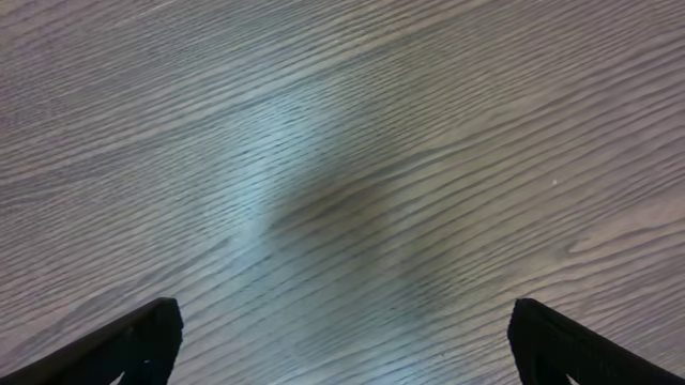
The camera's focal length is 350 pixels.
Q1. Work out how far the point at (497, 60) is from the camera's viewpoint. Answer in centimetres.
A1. 25.6

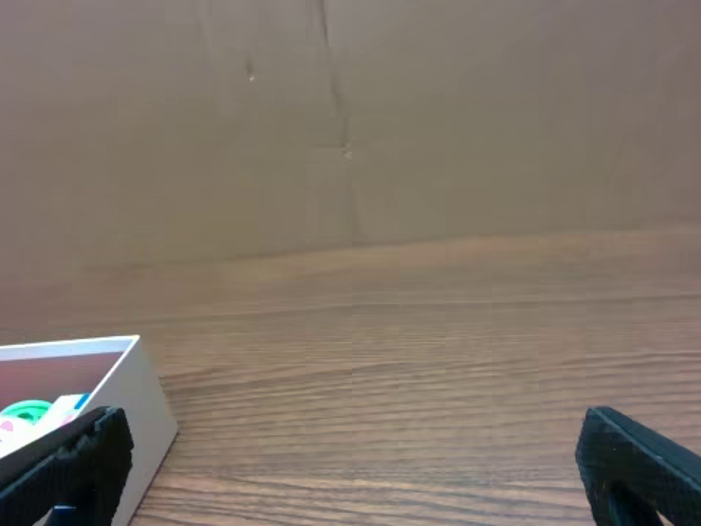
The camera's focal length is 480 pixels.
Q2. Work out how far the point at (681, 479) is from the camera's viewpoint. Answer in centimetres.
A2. 6.6

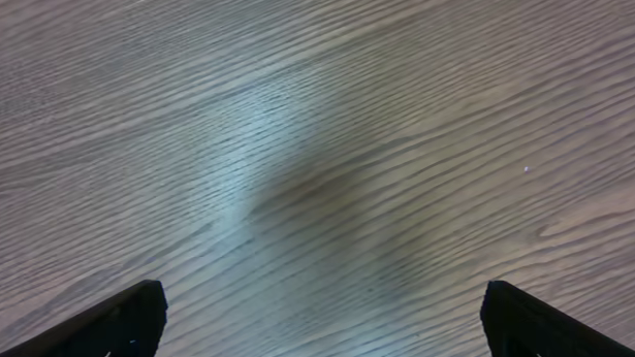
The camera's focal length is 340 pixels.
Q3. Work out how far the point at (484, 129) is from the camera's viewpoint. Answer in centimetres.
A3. 26.3

